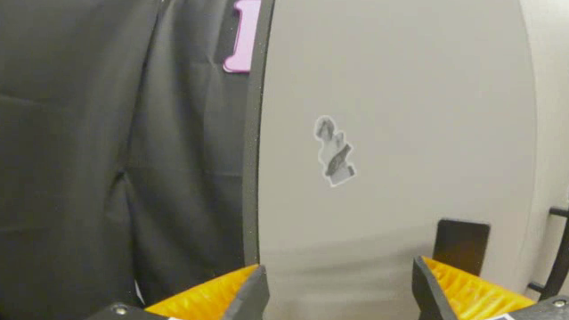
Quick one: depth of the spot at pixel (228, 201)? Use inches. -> About 36.7 in.
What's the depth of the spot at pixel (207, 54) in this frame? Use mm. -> Around 973 mm.
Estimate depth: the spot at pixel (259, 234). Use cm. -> It's about 31.6 cm away.
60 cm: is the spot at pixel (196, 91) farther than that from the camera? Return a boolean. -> True
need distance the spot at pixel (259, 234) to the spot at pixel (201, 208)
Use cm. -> Estimated: 68.1 cm.
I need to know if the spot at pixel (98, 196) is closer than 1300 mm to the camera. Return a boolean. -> True
